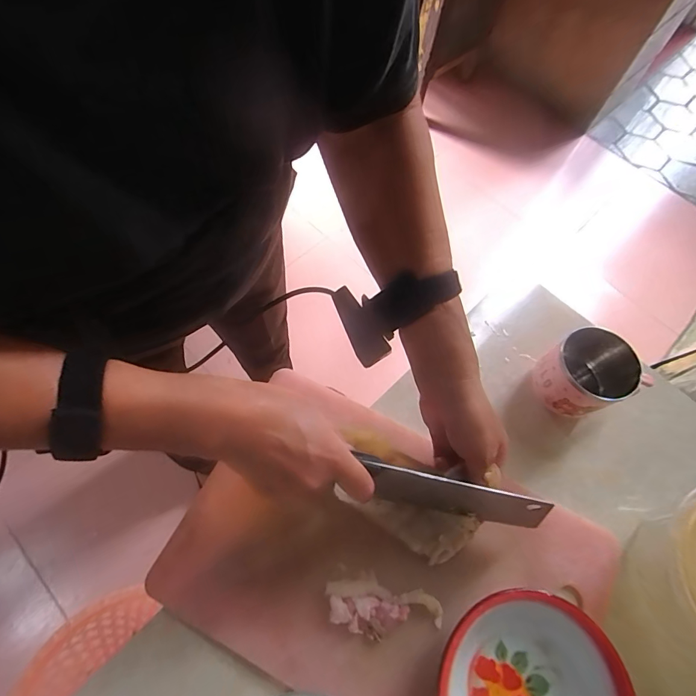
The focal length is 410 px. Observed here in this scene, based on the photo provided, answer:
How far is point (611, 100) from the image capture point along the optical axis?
67.54 inches

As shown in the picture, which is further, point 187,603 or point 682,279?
point 682,279

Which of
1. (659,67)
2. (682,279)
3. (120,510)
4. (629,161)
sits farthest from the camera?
(659,67)

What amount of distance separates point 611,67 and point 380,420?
177.1 centimetres

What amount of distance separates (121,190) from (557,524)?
0.459m

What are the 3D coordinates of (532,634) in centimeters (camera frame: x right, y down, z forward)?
(15.9, 24.7, 35.6)

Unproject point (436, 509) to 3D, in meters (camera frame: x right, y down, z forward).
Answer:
(0.085, 0.154, 0.394)

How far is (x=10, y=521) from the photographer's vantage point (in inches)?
39.97

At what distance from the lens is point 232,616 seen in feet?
1.184

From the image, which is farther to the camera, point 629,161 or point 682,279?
point 629,161

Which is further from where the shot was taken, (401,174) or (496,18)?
(496,18)

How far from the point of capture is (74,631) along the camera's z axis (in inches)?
23.20

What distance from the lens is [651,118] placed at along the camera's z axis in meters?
1.987

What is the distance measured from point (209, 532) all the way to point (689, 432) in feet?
1.732

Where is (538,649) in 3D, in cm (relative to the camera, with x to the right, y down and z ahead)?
(16.4, 26.0, 35.6)

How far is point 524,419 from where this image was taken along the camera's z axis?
1.549ft

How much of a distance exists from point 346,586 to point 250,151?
35.6 centimetres

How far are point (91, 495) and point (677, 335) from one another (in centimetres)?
178.7

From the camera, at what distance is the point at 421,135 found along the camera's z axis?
0.975 feet

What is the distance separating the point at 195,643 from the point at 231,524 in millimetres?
99

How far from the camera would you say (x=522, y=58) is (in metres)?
1.558

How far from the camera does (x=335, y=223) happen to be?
4.815ft

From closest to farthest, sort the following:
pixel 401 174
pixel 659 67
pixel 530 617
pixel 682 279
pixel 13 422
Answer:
1. pixel 13 422
2. pixel 401 174
3. pixel 530 617
4. pixel 682 279
5. pixel 659 67
